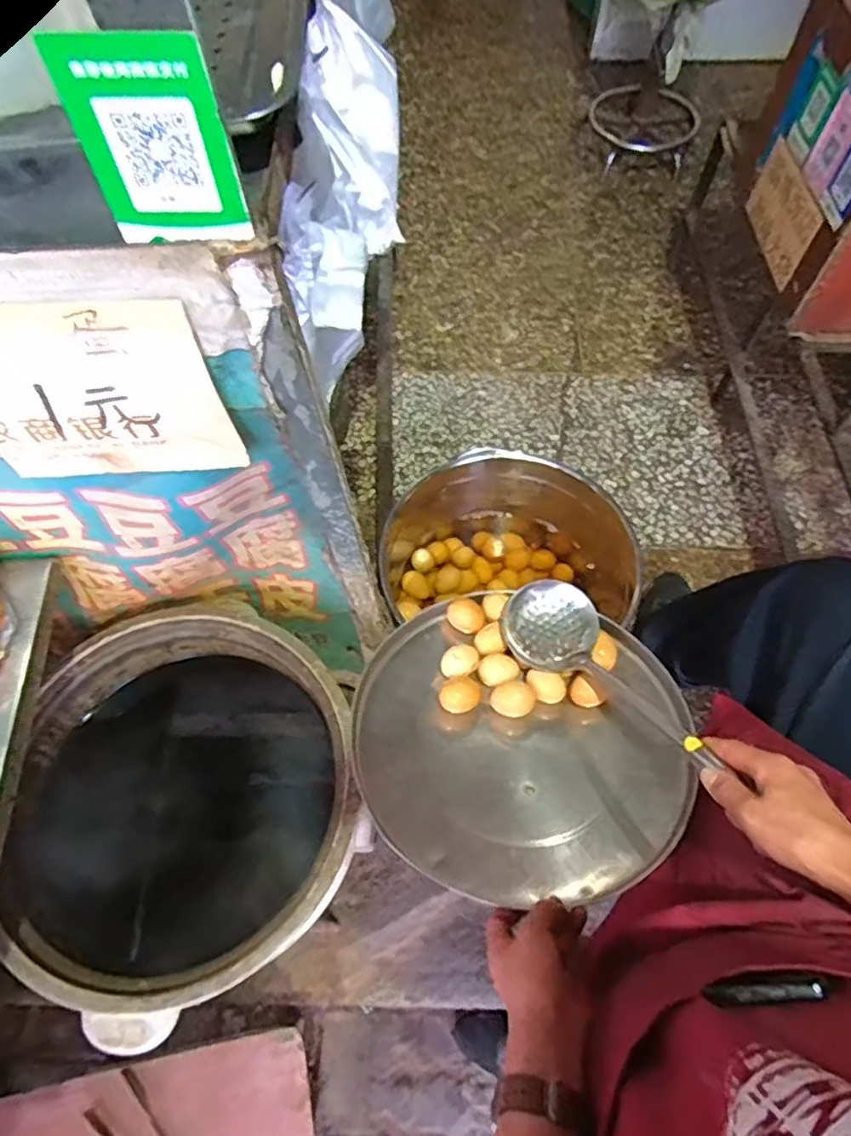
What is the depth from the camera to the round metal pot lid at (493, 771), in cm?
75.3
